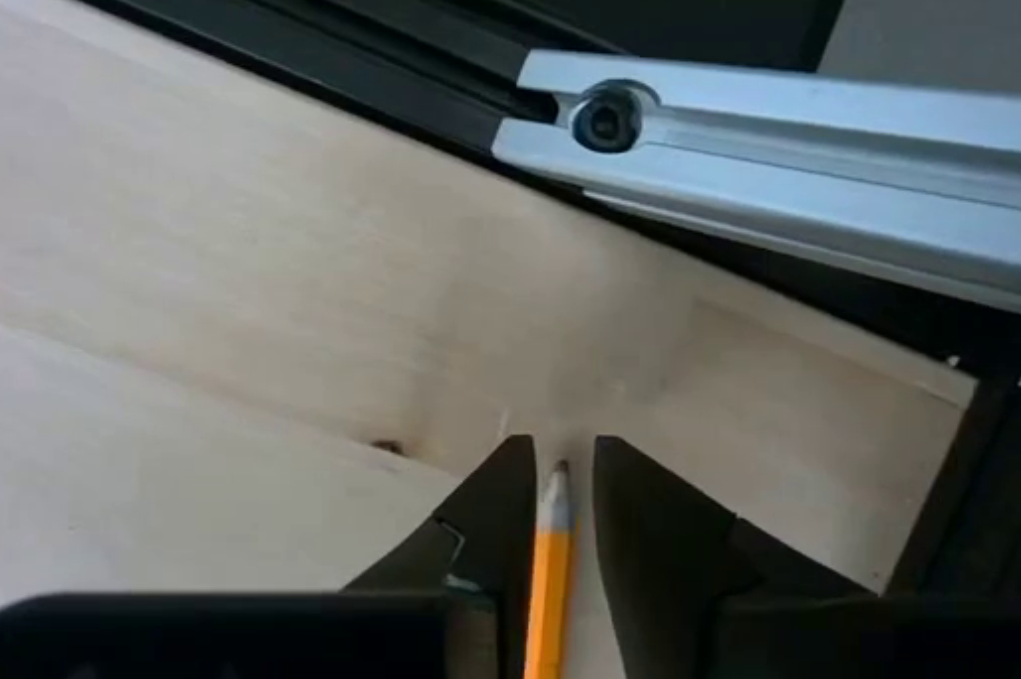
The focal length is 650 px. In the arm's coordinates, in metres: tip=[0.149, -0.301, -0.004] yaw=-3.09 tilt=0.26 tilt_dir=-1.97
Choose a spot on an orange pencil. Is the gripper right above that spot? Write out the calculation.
Orange pencil: pixel (547, 590)
Going straight down, the gripper lands at: (564, 452)
Offset right in the image ≈ -0.003 m
Offset up in the image ≈ -0.027 m
Image right, in the arm's axes = (cos(yaw), sin(yaw)) = (cos(-3.09), sin(-3.09)) = (-0.999, -0.052)
Image up, in the arm's axes = (-sin(yaw), cos(yaw)) = (0.052, -0.999)
Move = offset right × image right + offset up × image up = -0.003 × (-0.999, -0.052) + (-0.027) × (0.052, -0.999) = (0.002, 0.027) m
New position = tip + move = (0.149, -0.301) + (0.002, 0.027) = (0.151, -0.274) m
Distance to move = √(0.002² + 0.027²) = 0.027 m
Lined up (within 0.02 m)? 0.027 ≥ 0.02, so no
